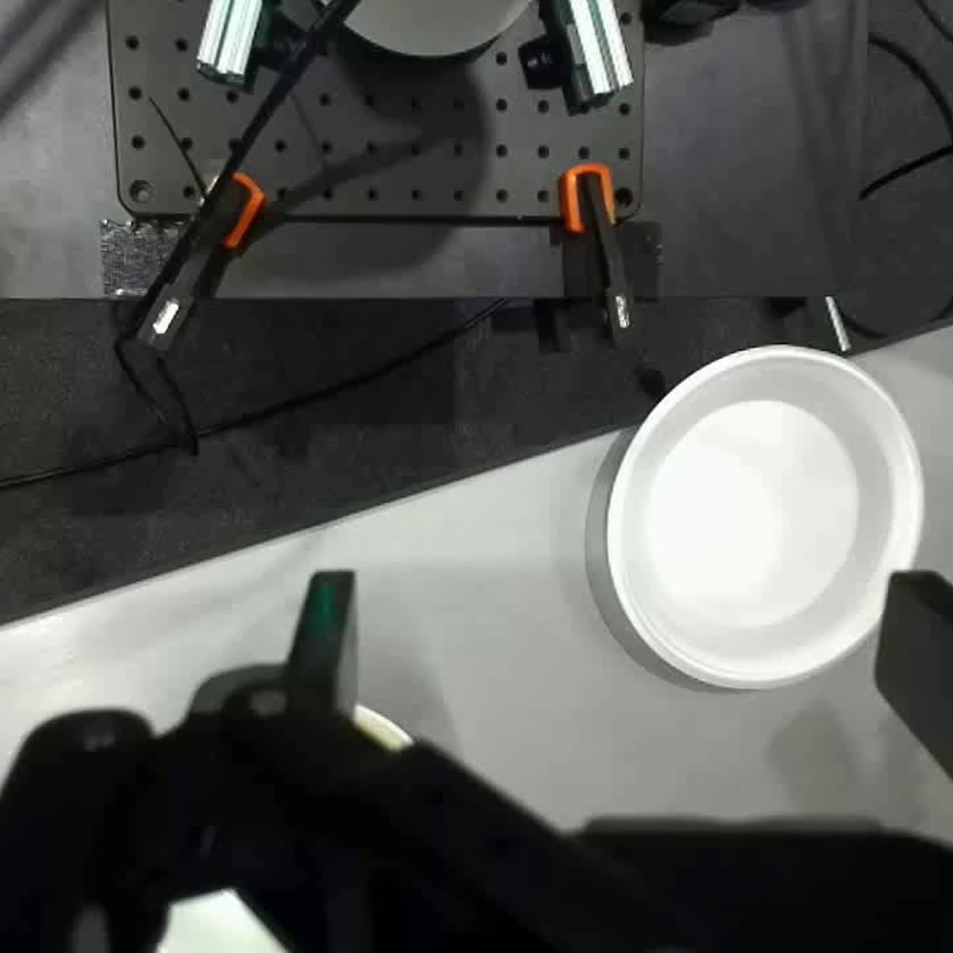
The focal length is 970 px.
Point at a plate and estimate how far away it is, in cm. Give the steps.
Location: (755, 518)
Edge pixels: (674, 669), (852, 364)
Size in pixels = sqrt((852 - 674)^2 + (669 - 364)^2) = 353 px
True size ≈ 22.5 cm
Distance from the camera = focal length * true size / size in pixels = 970 * 22.5 / 353 = 61.8 cm
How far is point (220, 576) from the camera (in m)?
0.584
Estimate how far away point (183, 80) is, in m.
0.535
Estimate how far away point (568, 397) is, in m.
1.432
